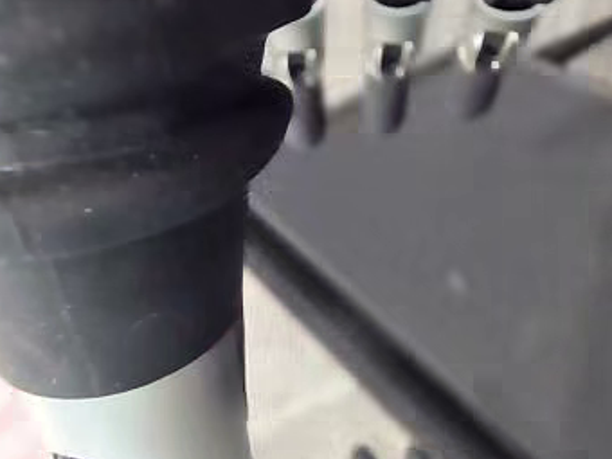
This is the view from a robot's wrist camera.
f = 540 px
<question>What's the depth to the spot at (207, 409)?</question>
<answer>0.085 m from the camera.</answer>
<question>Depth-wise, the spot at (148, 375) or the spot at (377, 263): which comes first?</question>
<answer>The spot at (148, 375) is nearer the lens.</answer>
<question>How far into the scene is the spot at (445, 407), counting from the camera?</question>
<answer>That's 0.305 m.</answer>
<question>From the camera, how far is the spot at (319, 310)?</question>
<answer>Around 0.356 m.</answer>
